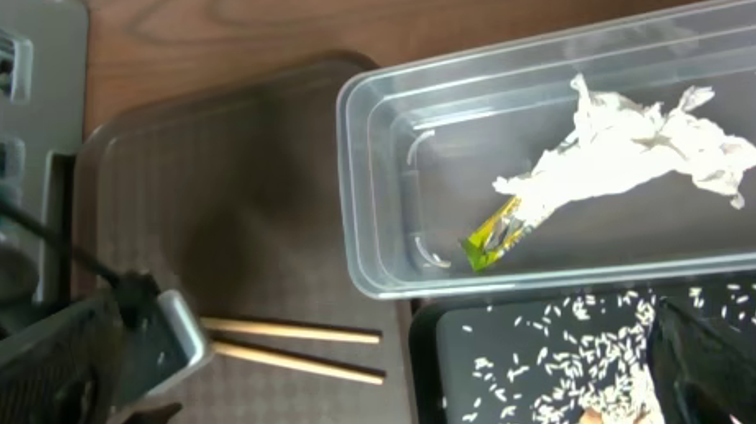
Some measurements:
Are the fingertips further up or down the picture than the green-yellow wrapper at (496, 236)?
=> down
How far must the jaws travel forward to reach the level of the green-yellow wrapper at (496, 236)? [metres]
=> 0.21 m
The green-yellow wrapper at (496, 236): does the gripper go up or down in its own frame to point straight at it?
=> down
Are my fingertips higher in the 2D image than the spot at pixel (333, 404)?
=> yes
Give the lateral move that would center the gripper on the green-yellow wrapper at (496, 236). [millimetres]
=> 73 mm to the right
